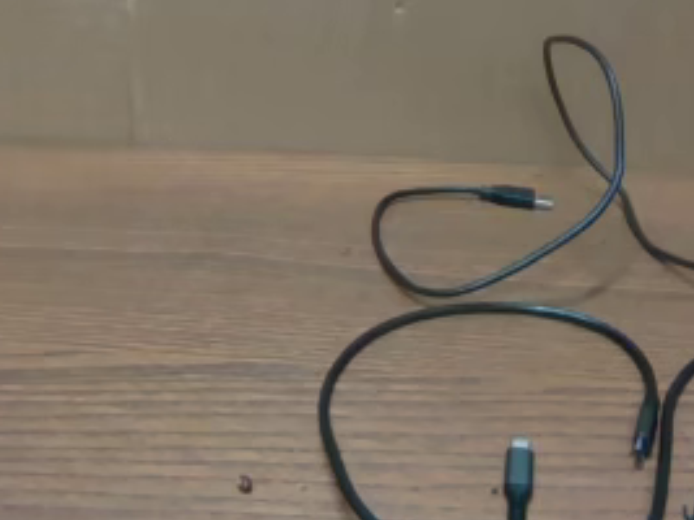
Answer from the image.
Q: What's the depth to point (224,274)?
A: 48 cm.
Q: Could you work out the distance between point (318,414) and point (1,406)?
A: 14 cm.
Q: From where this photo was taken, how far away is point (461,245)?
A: 52 cm.
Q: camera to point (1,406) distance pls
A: 38 cm.
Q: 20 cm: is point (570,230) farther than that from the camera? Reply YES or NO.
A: YES.
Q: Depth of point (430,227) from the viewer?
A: 54 cm.
